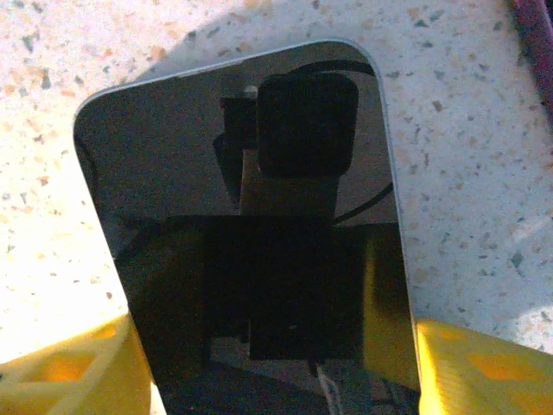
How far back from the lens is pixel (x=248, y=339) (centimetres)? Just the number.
8.6
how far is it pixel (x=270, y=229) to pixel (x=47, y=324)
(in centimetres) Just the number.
7.0
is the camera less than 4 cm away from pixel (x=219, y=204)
Nope
